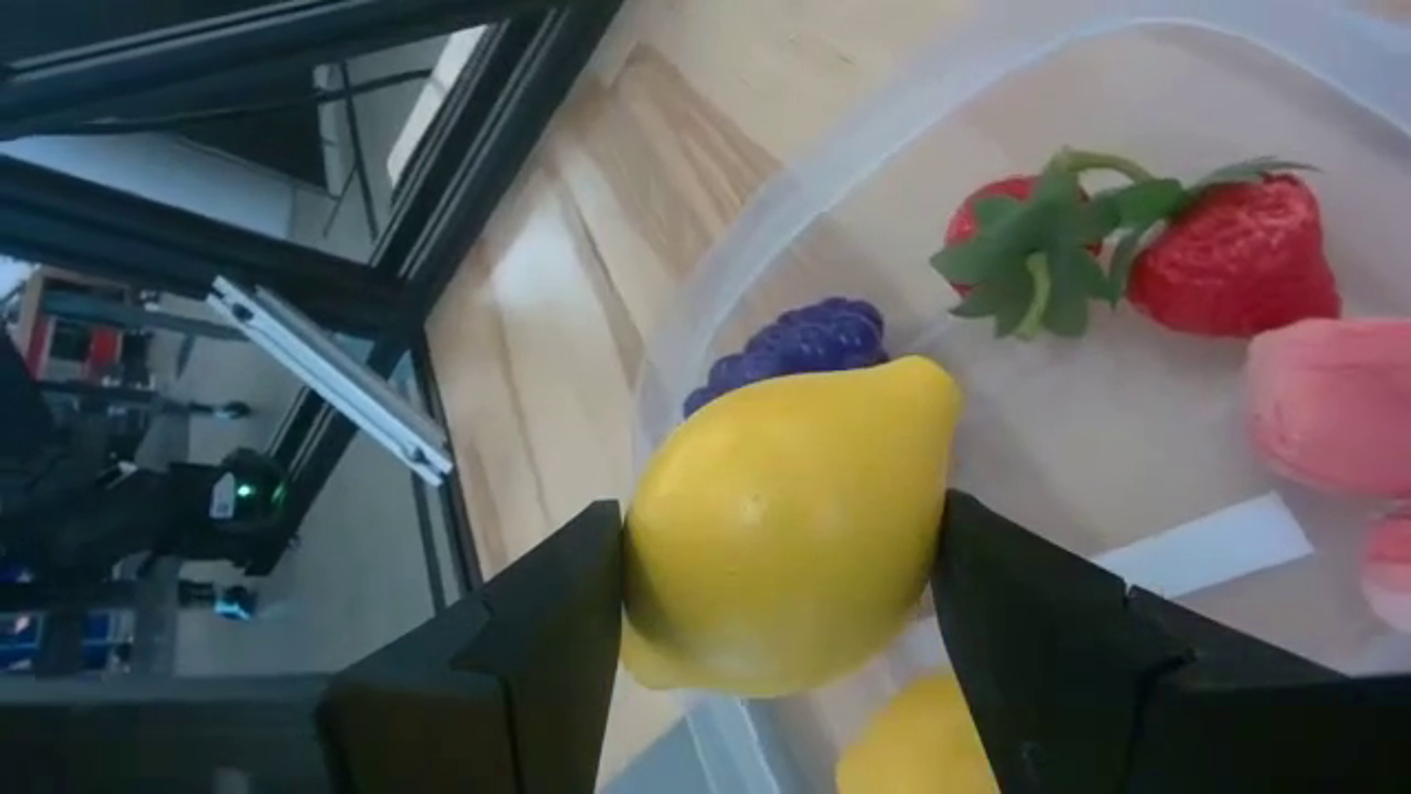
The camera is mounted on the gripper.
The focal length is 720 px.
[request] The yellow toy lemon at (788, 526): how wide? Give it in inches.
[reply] 1.6 inches
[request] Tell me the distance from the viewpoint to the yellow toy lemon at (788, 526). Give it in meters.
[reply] 0.088 meters
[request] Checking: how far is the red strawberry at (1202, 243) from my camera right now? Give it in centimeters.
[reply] 12.6 centimeters
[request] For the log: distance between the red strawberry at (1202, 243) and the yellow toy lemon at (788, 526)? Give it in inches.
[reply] 3.8 inches
